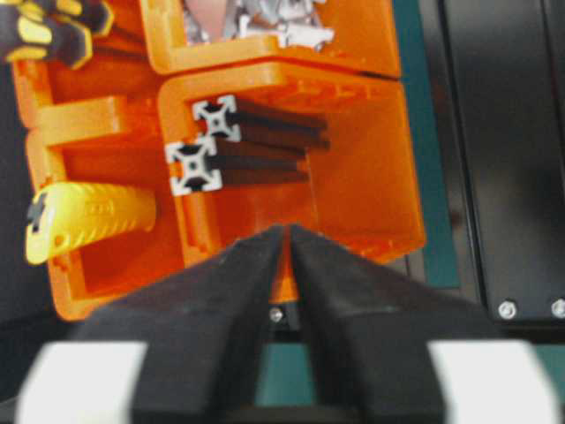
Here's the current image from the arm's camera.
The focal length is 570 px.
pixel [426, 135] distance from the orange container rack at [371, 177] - 4.4 centimetres.
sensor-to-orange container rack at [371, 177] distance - 37.8 centimetres.
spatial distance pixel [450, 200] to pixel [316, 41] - 12.6 centimetres.
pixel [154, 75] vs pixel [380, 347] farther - Pixel [154, 75].
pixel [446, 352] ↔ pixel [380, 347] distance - 0.9 centimetres.
